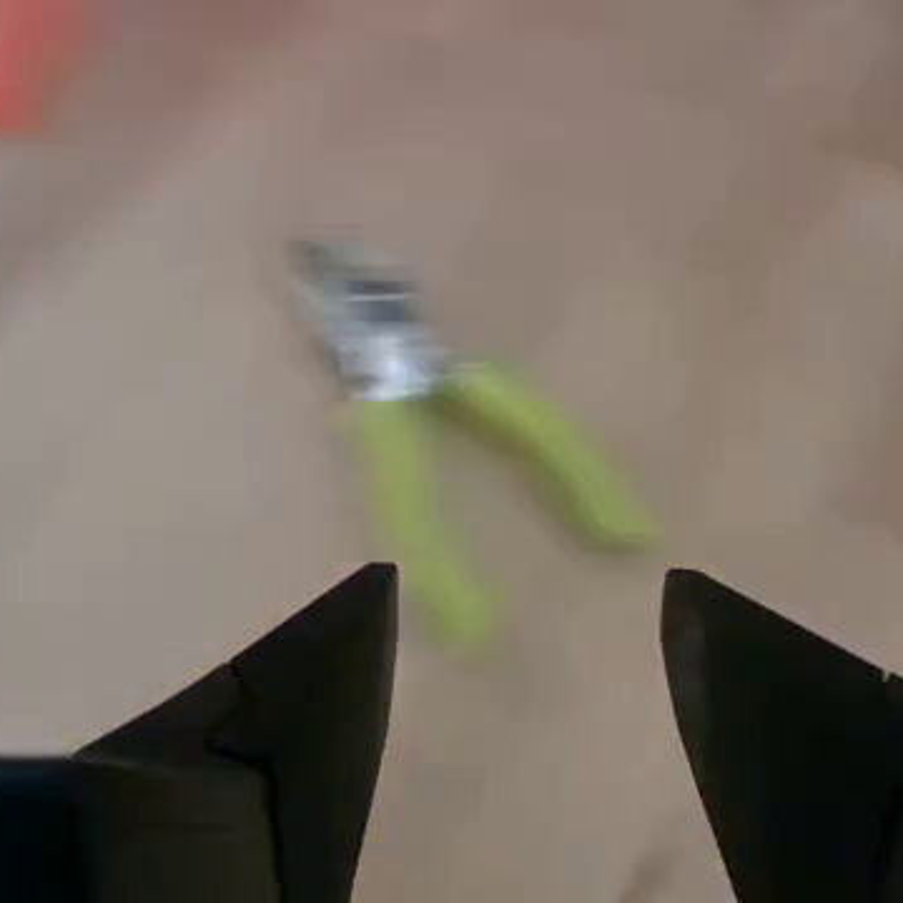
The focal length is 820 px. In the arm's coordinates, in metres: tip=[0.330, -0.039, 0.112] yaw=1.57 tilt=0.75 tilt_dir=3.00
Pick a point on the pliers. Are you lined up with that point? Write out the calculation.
Pliers: at (407, 380)
Spot straight below the gripper: (433, 698)
Gap right in the image ~ -0.009 m
Gap up in the image ~ 0.094 m
Image right, in the arm's axes = (cos(yaw), sin(yaw)) = (cos(1.57), sin(1.57)) = (0.001, 1.000)
Image up, in the arm's axes = (-sin(yaw), cos(yaw)) = (-1.000, 0.001)
Move = gap right * image right + gap up * image up = -0.009 * (0.001, 1.000) + 0.094 * (-1.000, 0.001) = (-0.094, -0.009) m
Goal = tip + move = (0.330, -0.039) + (-0.094, -0.009) = (0.236, -0.048) m
Distance to move = sqrt((-0.094)**2 + (-0.009)**2) = 0.094 m
Lined up (within 0.02 m)? 0.094 >= 0.02, so no
